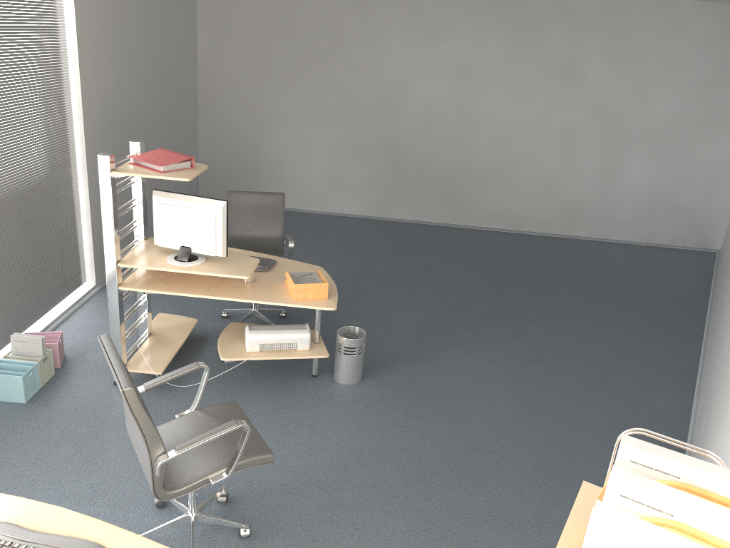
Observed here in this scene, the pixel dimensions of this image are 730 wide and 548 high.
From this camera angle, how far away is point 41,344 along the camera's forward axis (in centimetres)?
417

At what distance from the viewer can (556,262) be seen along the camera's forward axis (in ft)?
24.5

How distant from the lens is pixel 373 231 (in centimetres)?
797

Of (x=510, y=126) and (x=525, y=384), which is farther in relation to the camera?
(x=510, y=126)

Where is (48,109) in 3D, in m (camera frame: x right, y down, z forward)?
(-2.36, -1.22, 4.71)

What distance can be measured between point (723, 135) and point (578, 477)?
235 inches

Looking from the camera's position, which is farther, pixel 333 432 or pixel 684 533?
pixel 333 432

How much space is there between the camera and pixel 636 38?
753cm

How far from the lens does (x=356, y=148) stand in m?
8.18

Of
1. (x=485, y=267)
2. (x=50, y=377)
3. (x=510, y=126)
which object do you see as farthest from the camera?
(x=510, y=126)

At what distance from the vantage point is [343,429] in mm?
4038

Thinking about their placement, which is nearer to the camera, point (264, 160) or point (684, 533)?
point (684, 533)

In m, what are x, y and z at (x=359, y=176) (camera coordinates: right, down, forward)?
(-0.07, -1.28, 8.31)

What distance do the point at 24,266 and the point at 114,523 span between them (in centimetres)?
231

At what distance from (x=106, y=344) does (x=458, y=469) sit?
2147mm

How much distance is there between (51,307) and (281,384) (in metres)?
2.06

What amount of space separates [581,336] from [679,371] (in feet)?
2.70

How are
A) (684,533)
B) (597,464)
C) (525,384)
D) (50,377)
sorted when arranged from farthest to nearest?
(525,384), (50,377), (597,464), (684,533)

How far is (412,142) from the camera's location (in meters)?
8.11

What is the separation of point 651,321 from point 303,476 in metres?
4.02

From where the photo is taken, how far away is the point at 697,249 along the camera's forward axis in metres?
8.40

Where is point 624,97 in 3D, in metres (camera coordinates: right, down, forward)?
(3.19, -2.17, 7.78)

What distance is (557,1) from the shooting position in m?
7.43
